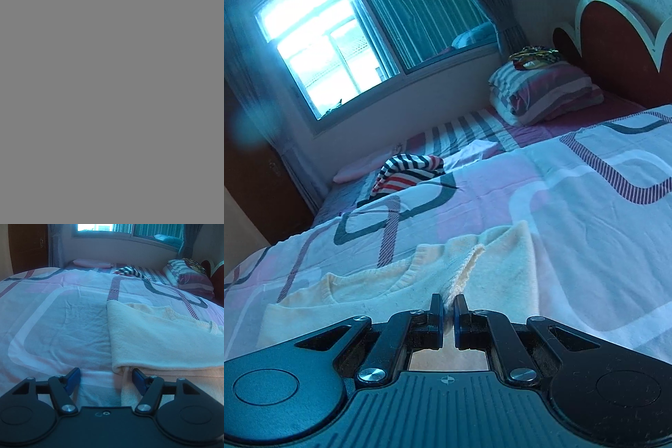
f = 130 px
How far into the scene is the small cream knitted sweater at 162,343, counting from the camera? Reply in plain English.
The distance between the camera and the small cream knitted sweater at 162,343 comes out to 20.2 cm.
Quick check: how far is the small cream knitted sweater at 162,343 from the spot at 153,238? Reply in plain English.
The 3D distance between the small cream knitted sweater at 162,343 and the spot at 153,238 comes to 208.5 cm.
distance from camera to the bedspread at 58,331? Reply in plain English.
The distance between the lens and the bedspread at 58,331 is 20.1 cm.
What's the depth of the spot at 172,275 in this frame? Reply in plain English.
From the viewpoint of this photo, the spot at 172,275 is 131.8 cm away.
Calculate the distance from the bedspread at 58,331 to the spot at 42,270. Reply in plain English.
The real-world distance between the bedspread at 58,331 and the spot at 42,270 is approximately 37.9 cm.
Checking: how far is the spot at 18,338 from my camera right now? Reply in plain English.
Looking through the camera, the spot at 18,338 is about 17.3 cm away.
How far apart are the spot at 171,245 and the spot at 18,338 in real space, point to point? Reply in plain English.
The Euclidean distance from the spot at 171,245 to the spot at 18,338 measures 217.9 cm.
In this image, which is closer: the spot at 153,238 or the spot at 202,418? Reply in plain English.
The spot at 153,238 and the spot at 202,418 differ in depth, and the closer of them is the spot at 202,418.
